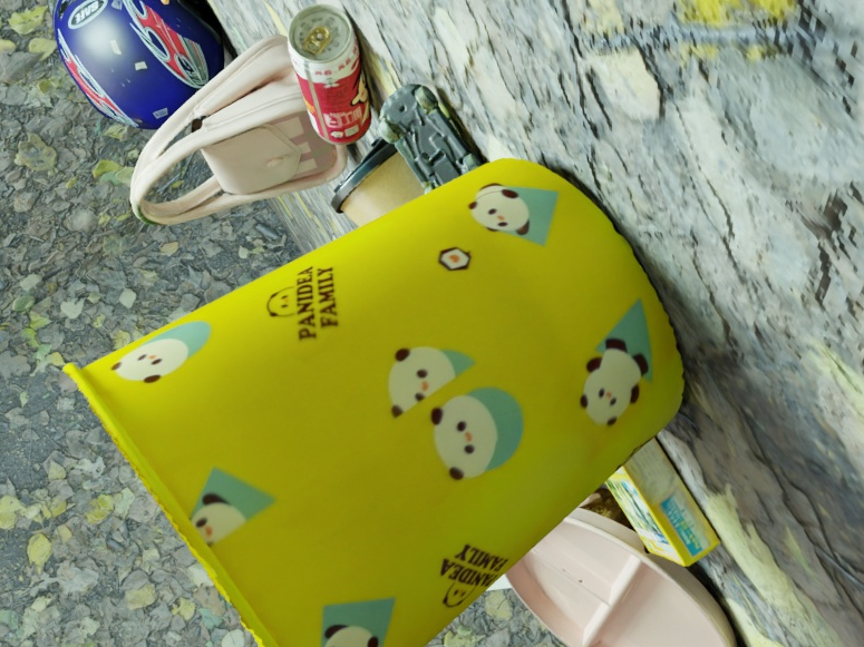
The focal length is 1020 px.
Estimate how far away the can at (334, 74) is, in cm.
83.1
